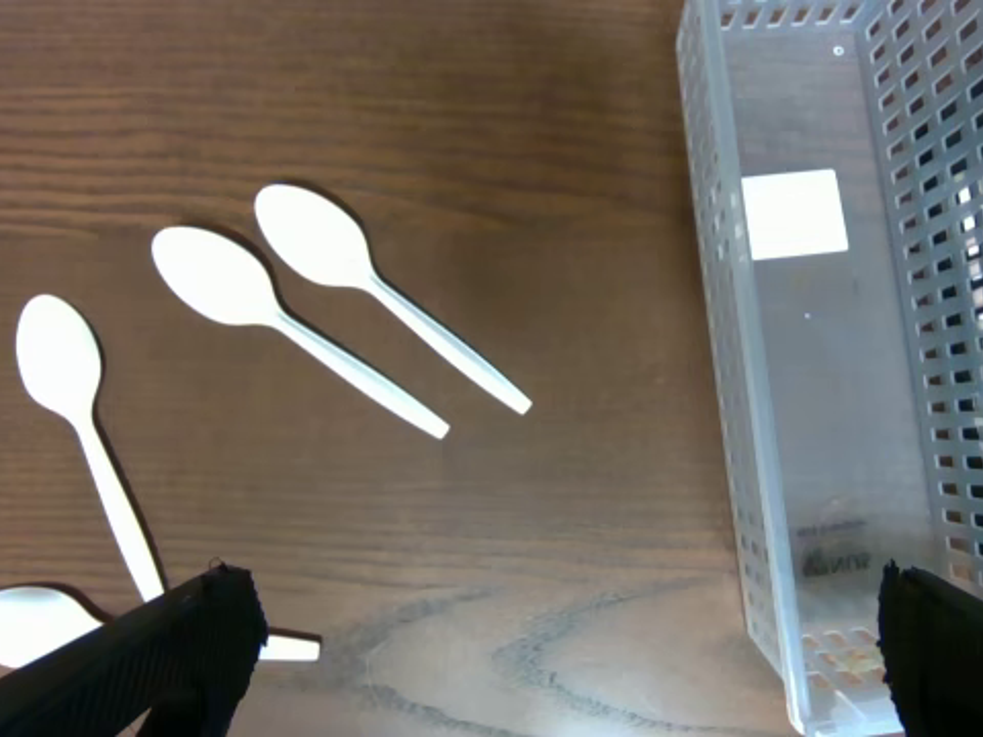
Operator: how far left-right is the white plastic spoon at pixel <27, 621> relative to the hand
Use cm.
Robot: 25.3 cm left
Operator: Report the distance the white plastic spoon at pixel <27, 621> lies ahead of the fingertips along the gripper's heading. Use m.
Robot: 0.156 m
